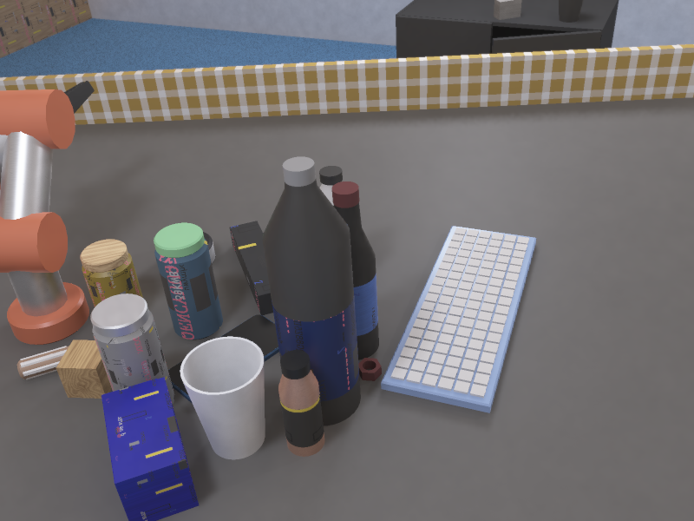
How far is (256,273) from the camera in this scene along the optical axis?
3.292 feet

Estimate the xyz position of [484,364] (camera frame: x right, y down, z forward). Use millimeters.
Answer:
(165, 124, 855)

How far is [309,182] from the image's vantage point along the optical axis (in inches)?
26.30

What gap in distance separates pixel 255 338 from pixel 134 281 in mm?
184

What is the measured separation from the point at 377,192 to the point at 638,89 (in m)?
0.646

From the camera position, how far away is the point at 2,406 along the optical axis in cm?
86.8

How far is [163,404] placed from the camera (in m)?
0.754

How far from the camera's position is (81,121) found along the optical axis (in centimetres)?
155.5

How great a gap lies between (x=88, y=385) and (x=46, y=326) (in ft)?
0.440

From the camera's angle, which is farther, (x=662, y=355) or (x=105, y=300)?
(x=662, y=355)

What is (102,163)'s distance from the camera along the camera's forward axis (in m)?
1.396

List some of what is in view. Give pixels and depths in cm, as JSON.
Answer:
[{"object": "jar", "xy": [108, 270], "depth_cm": 92.2}]

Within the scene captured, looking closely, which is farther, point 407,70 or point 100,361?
point 407,70

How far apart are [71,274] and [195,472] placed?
0.461 m

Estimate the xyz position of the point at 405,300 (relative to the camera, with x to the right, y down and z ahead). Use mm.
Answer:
(81, 55, 992)

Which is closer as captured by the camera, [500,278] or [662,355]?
[662,355]

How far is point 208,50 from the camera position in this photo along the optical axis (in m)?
4.089

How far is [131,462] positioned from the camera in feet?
2.273
